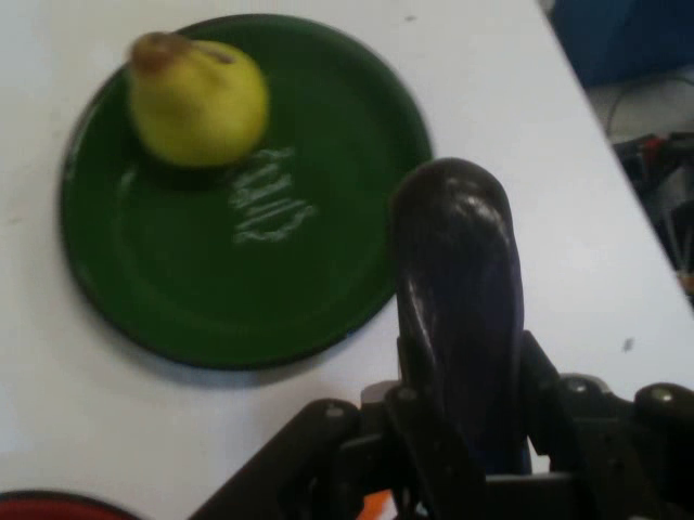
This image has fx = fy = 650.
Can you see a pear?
yes

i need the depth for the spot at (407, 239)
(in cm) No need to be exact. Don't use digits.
sixteen centimetres

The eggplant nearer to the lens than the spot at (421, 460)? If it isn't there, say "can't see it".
no

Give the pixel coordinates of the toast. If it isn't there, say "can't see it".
can't see it

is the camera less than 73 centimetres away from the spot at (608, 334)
yes

